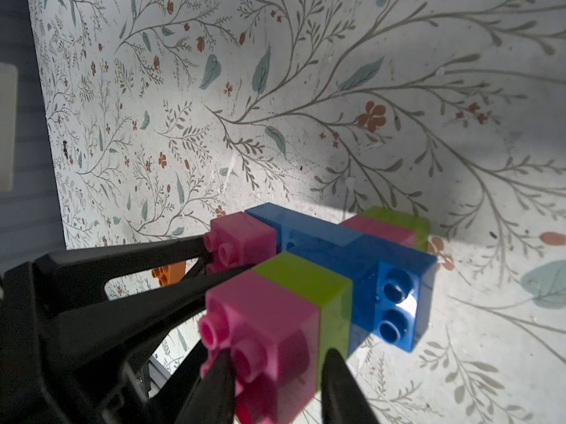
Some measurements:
the lime-green brick at pixel (325, 288) horizontal offset from tool tip: 1.3 cm to the right
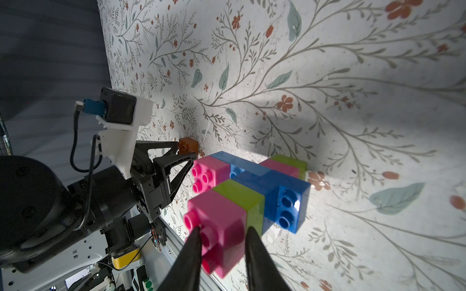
the blue brick at pixel (240, 165) horizontal offset from tool tip: 1.2 cm to the right
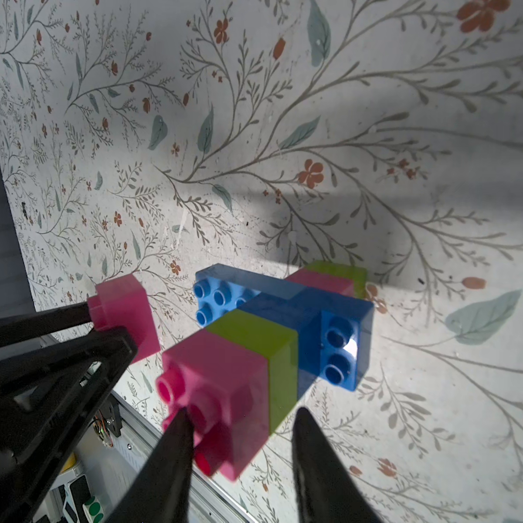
the pink end brick at pixel (214, 378) horizontal offset from tool tip: 1.0 cm to the left
